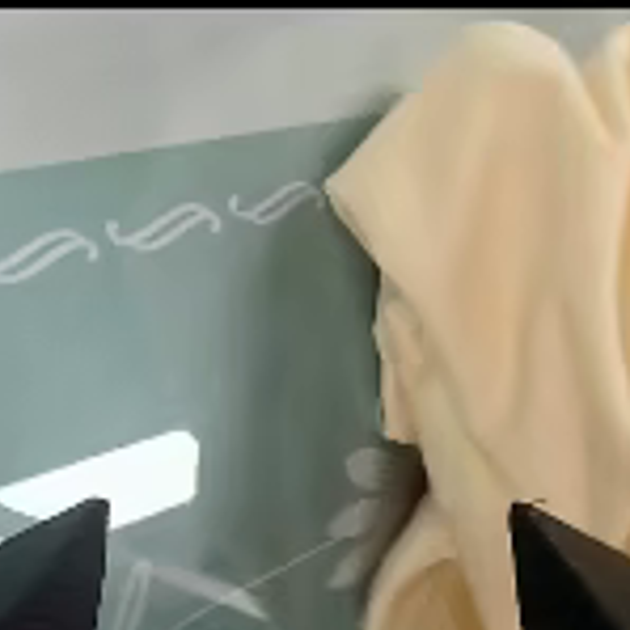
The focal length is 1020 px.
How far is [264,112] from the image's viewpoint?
0.256 m

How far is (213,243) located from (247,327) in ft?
0.088

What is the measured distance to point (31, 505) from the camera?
0.769ft

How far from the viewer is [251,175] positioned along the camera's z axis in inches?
10.14

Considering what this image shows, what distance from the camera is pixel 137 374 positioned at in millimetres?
247

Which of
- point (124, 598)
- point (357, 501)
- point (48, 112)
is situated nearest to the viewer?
point (48, 112)

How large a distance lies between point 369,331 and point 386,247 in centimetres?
4.0

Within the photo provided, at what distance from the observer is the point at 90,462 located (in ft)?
0.799

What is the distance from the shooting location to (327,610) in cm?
32.9

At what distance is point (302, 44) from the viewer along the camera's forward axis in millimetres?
259

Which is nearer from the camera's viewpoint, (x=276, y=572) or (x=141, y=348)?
(x=141, y=348)

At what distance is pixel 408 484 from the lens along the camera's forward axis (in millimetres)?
340

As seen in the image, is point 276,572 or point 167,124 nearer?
point 167,124

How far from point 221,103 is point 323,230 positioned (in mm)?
50

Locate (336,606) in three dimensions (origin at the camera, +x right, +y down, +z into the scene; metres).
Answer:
(0.007, 0.097, 0.332)

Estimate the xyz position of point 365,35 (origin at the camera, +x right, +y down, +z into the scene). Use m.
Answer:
(0.013, -0.074, 0.274)

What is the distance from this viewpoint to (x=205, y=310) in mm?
257

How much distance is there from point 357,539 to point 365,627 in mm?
39

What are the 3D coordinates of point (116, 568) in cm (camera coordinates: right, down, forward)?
(-5.1, 6.5, 25.7)

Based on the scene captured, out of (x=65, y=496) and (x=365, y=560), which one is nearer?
(x=65, y=496)

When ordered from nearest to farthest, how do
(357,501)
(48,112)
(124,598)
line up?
(48,112) < (124,598) < (357,501)

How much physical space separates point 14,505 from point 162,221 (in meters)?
0.074

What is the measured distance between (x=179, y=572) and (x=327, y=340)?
0.077 meters
